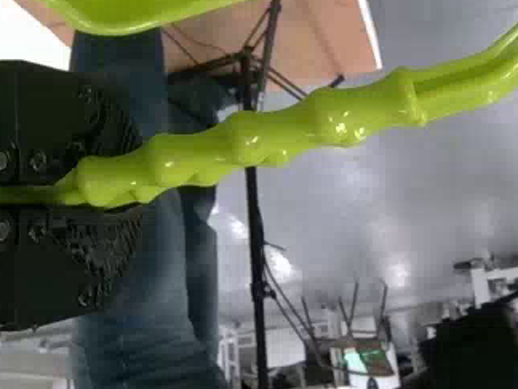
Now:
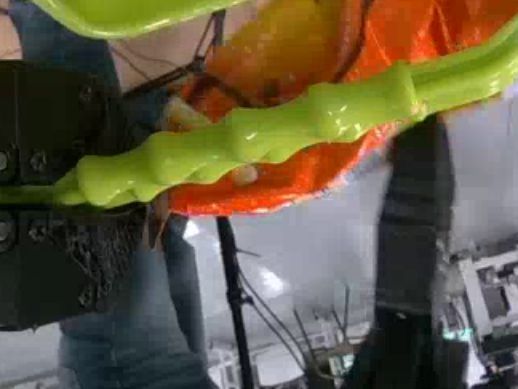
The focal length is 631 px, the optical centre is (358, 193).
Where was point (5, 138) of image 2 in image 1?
on the gripper
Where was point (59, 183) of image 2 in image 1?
on the gripper
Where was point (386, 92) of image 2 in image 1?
moved
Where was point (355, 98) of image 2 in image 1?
moved
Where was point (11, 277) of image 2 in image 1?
on the gripper
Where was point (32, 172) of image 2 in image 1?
on the gripper
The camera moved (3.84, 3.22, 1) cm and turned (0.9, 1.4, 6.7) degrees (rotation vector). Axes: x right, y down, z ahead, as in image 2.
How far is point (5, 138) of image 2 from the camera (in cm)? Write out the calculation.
Match in image 1: it moves with the camera, so can't triangulate
Depth by eye ≈ 13.8 cm
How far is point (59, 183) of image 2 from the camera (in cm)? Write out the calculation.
Match in image 1: it moves with the camera, so can't triangulate
Depth by eye ≈ 15.0 cm
